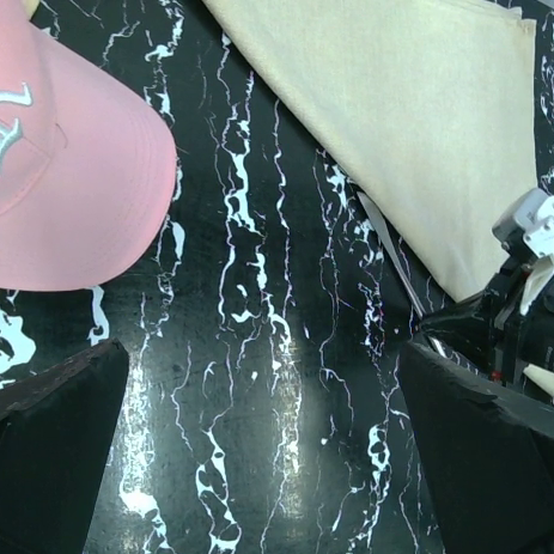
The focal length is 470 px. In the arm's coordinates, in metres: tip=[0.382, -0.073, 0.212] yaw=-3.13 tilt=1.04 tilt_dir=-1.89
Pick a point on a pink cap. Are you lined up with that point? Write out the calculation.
Pink cap: pixel (32, 166)
Where the gripper would land if lowered vertically: (126, 339)
Gap right in the picture ≈ -0.066 m
Gap up in the picture ≈ 0.092 m
Picture right, in the arm's axes = (cos(yaw), sin(yaw)) = (cos(-3.13), sin(-3.13)) = (-1.000, -0.012)
Picture up, in the arm's axes = (-sin(yaw), cos(yaw)) = (0.012, -1.000)
Move = gap right × picture right + gap up × picture up = -0.066 × (-1.000, -0.012) + 0.092 × (0.012, -1.000) = (0.067, -0.091) m
Goal = tip + move = (0.382, -0.073) + (0.067, -0.091) = (0.449, -0.164) m
Length of the move = √(0.067² + (-0.091)²) = 0.113 m
Lined up (within 0.02 m)? 0.113 ≥ 0.02, so no
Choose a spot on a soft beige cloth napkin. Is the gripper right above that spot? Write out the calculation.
Soft beige cloth napkin: pixel (412, 90)
Where the gripper would land if lowered vertically: (126, 339)
Gap right in the picture ≈ 0.267 m
Gap up in the picture ≈ 0.251 m
Picture right, in the arm's axes = (cos(yaw), sin(yaw)) = (cos(-3.13), sin(-3.13)) = (-1.000, -0.012)
Picture up, in the arm's axes = (-sin(yaw), cos(yaw)) = (0.012, -1.000)
Move = gap right × picture right + gap up × picture up = 0.267 × (-1.000, -0.012) + 0.251 × (0.012, -1.000) = (-0.264, -0.254) m
Goal = tip + move = (0.382, -0.073) + (-0.264, -0.254) = (0.118, -0.327) m
Length of the move = √((-0.264)² + (-0.254)²) = 0.366 m
Lined up (within 0.02 m)? 0.366 ≥ 0.02, so no
